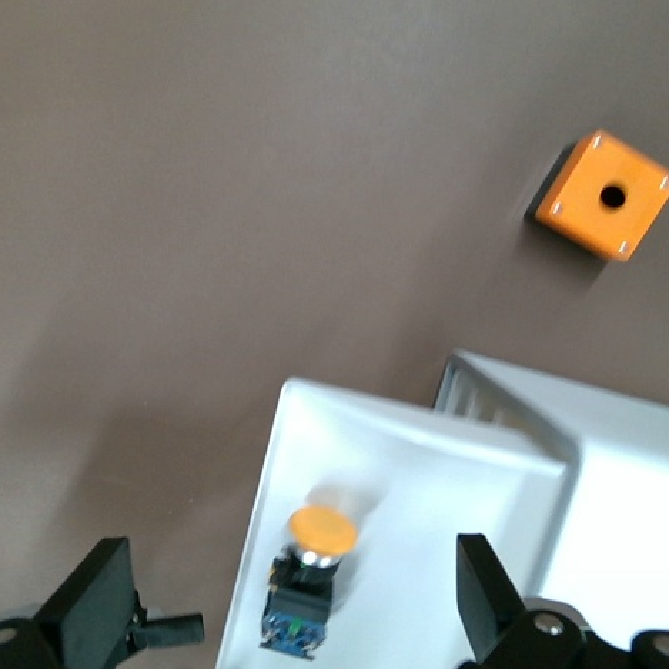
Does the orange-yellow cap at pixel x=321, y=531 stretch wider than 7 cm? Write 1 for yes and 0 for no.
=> 0
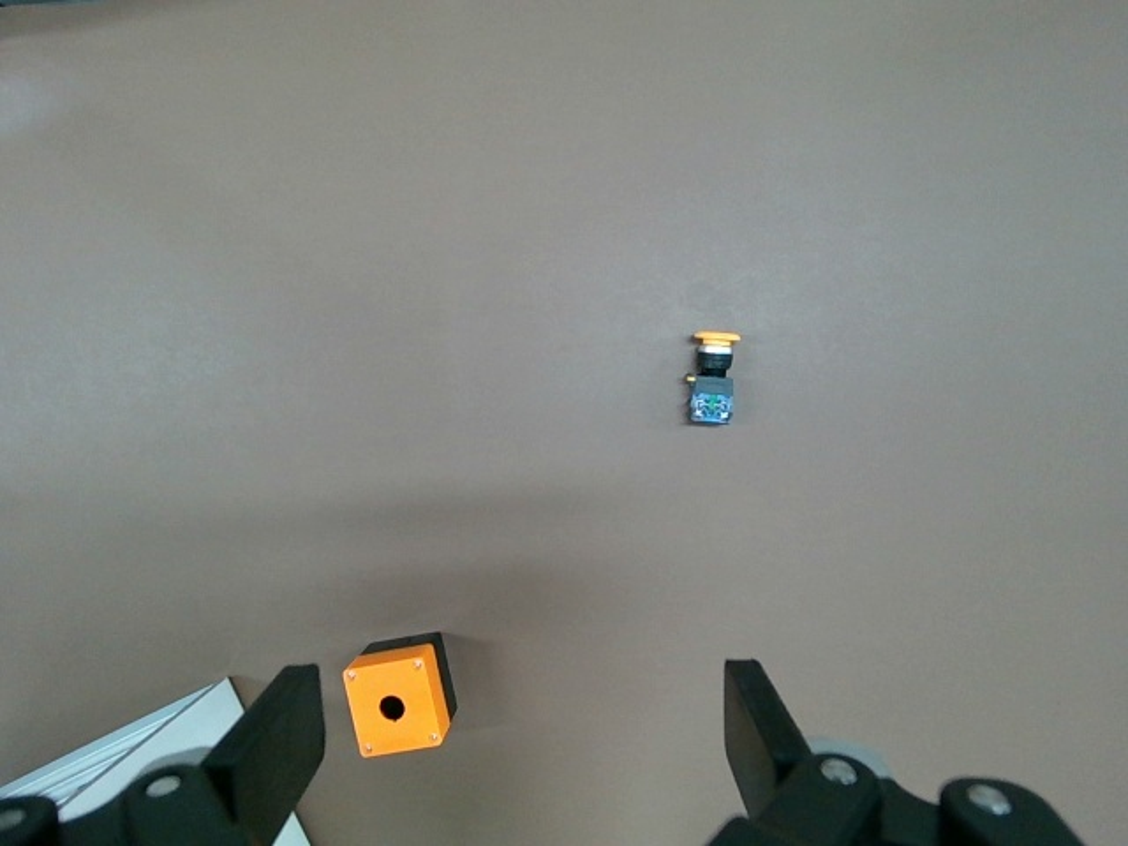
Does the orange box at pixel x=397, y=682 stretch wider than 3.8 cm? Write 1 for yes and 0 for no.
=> 1
